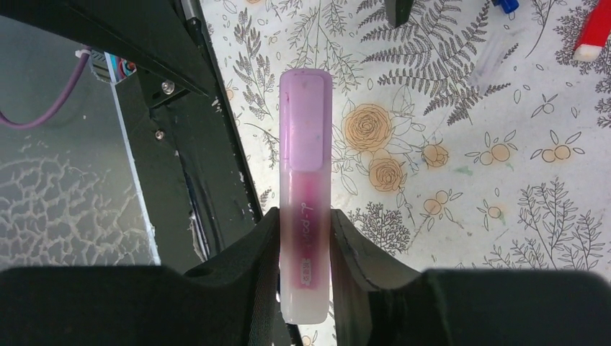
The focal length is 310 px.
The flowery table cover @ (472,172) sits 22.7 centimeters from the camera.
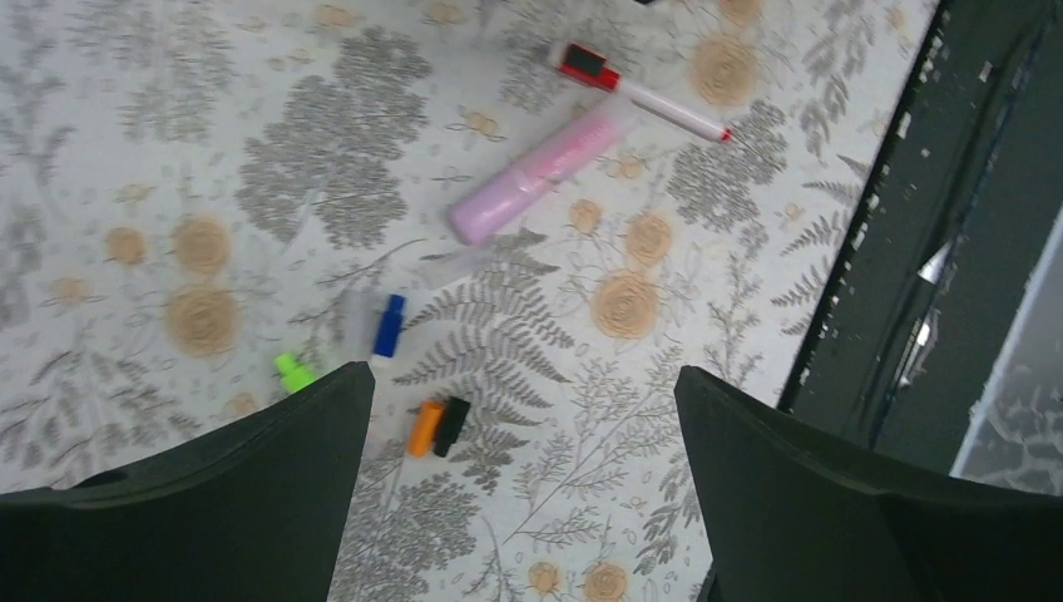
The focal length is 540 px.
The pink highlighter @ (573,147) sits 29.0 centimeters from the camera.
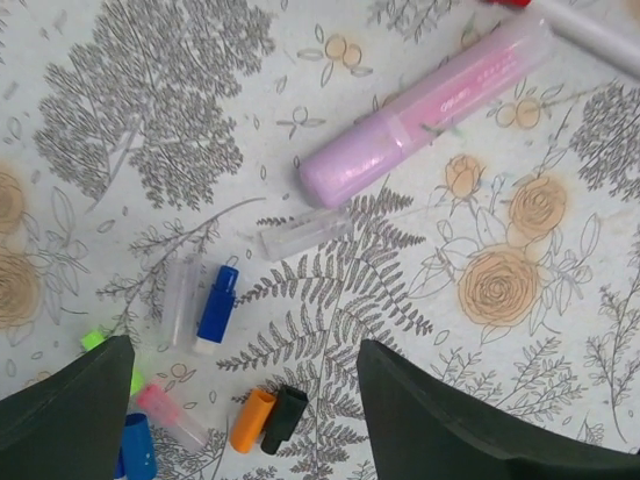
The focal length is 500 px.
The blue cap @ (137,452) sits 23.8 centimeters from the camera.
